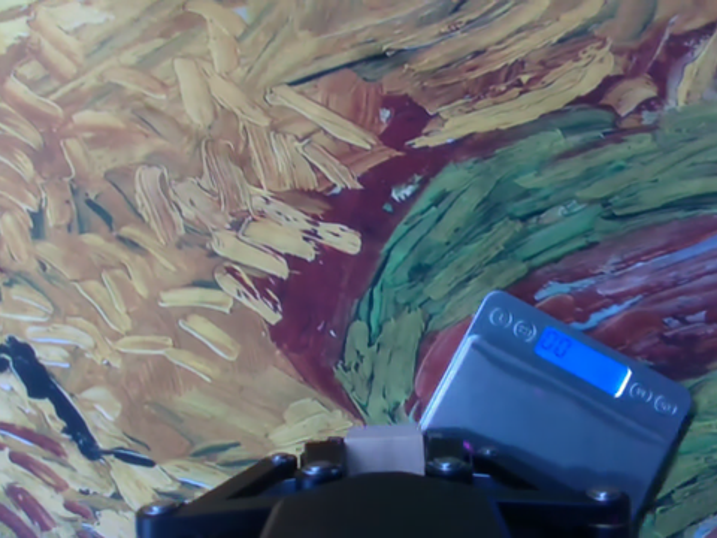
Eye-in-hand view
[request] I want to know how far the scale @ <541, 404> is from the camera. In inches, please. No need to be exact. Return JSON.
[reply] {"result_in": 12}
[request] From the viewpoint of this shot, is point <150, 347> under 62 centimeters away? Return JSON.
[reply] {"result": true}
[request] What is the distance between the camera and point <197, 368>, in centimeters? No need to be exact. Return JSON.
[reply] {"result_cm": 33}
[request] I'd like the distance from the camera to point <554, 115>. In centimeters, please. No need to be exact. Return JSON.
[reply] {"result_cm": 33}
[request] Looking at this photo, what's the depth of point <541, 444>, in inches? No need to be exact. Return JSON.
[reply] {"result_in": 12}
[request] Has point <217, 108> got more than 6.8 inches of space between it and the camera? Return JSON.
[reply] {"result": true}
